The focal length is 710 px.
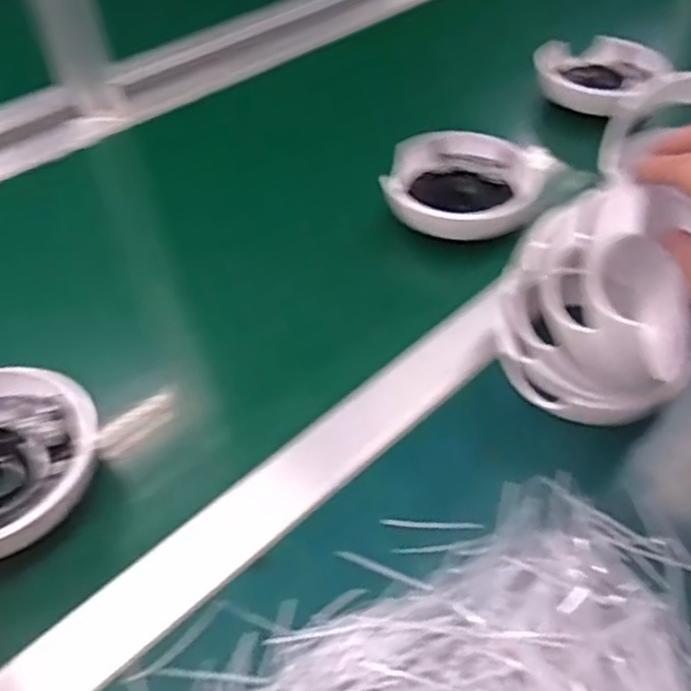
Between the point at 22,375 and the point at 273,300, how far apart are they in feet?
1.164

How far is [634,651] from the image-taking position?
33.8cm

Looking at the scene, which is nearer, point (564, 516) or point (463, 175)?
point (564, 516)

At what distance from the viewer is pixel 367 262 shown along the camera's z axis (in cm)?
69.5

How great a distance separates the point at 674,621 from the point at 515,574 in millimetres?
79

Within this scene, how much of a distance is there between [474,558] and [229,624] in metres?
0.127

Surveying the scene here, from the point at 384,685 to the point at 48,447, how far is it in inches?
8.93

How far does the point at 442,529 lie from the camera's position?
0.388 m

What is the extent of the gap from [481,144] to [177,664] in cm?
43.3

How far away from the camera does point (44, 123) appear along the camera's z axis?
709 millimetres

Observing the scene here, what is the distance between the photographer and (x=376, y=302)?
699mm

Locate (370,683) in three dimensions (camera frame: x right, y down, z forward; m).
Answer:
(0.012, 0.154, 0.336)

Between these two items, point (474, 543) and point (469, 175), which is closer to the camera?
point (474, 543)

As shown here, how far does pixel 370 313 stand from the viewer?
70.3 cm

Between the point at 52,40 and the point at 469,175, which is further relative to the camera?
the point at 52,40

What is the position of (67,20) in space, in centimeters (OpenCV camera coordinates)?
(-25.6, -30.1, 65.7)

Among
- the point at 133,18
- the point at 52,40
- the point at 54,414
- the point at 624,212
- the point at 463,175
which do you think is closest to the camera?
the point at 624,212

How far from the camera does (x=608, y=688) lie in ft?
1.080

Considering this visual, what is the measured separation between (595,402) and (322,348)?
14.88 inches

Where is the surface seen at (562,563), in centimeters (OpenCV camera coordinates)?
(11.3, 11.3, 36.9)

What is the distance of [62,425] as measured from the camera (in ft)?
1.418

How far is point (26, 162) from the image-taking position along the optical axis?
2.232 feet

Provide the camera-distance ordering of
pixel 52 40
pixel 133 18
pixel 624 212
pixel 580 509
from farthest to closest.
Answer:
pixel 133 18
pixel 52 40
pixel 580 509
pixel 624 212
